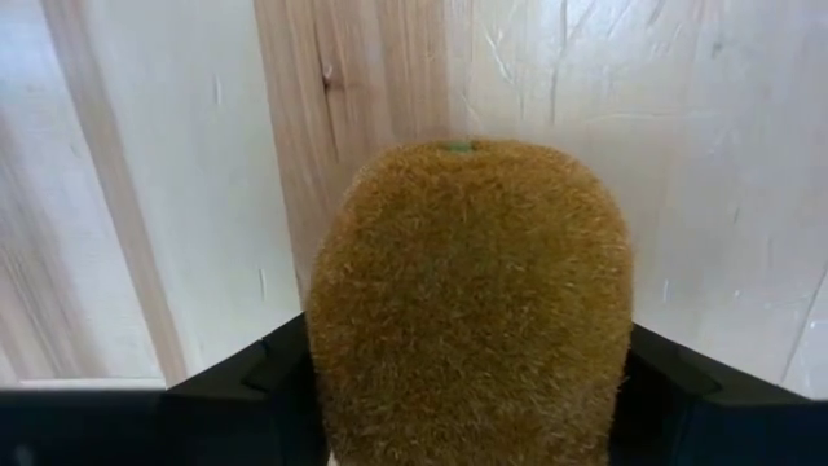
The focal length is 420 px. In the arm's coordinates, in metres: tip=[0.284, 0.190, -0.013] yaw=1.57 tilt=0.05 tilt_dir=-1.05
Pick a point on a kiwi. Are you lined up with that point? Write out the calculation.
Kiwi: pixel (468, 304)
Where the gripper would land: (455, 306)
Offset right in the picture ≈ 0.000 m
Offset up in the picture ≈ 0.023 m
Picture right, in the arm's axes = (cos(yaw), sin(yaw)) = (cos(1.57), sin(1.57)) = (0.001, 1.000)
Picture up, in the arm's axes = (-sin(yaw), cos(yaw)) = (-1.000, 0.001)
Move = offset right · picture right + offset up · picture up = 0.000 · (0.001, 1.000) + 0.023 · (-1.000, 0.001) = (-0.023, 0.000) m
Goal = tip + move = (0.284, 0.190) + (-0.023, 0.000) = (0.261, 0.190) m
Distance to move = √((-0.023)² + 0.000²) = 0.023 m
Lined up (within 0.02 m)? 0.023 ≥ 0.02, so no
